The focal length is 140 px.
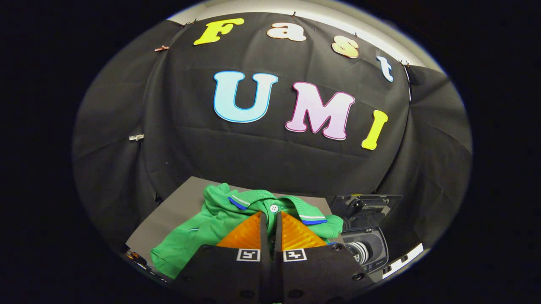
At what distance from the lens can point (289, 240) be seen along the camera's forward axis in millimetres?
83

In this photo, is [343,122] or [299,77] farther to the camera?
[343,122]

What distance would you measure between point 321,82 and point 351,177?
714 mm

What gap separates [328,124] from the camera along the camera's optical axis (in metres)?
0.688

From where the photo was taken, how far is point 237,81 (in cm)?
56.2

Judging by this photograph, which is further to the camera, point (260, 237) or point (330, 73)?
point (330, 73)

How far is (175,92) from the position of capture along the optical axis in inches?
21.39

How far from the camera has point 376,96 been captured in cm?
61.0

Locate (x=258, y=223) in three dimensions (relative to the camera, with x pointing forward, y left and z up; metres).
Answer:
(0.111, 0.015, -0.074)

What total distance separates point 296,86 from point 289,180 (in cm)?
61.9

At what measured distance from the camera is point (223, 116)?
63.2cm

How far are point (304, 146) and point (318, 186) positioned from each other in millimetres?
334

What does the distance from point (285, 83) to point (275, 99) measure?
0.110m

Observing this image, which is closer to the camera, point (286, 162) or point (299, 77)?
point (299, 77)

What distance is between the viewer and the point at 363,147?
2.425 feet

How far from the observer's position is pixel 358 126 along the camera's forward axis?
688 mm

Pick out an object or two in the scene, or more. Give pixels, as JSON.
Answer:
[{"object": "white strip", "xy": [403, 259]}, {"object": "small washing machine", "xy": [371, 253]}, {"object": "grey tabletop", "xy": [177, 207]}, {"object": "green polo shirt", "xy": [198, 236]}]

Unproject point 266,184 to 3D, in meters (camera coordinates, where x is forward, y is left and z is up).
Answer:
(0.819, 0.048, -0.216)
